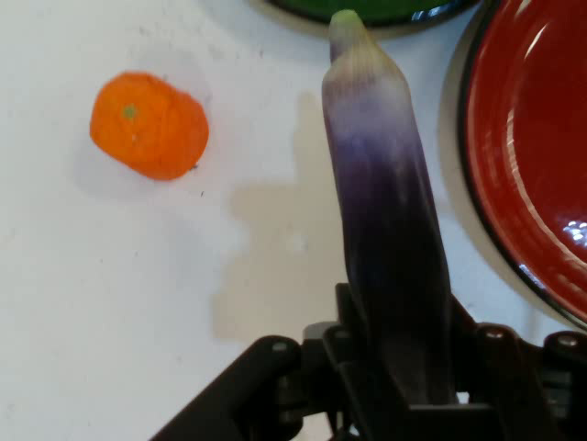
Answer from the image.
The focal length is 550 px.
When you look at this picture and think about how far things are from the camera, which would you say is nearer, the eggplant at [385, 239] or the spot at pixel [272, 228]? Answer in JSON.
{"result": "eggplant at [385, 239]"}
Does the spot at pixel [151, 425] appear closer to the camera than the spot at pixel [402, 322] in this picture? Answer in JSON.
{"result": false}
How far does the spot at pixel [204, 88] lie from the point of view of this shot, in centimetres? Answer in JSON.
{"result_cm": 35.9}
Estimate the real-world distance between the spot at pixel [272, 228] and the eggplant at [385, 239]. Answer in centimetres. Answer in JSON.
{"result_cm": 19.7}
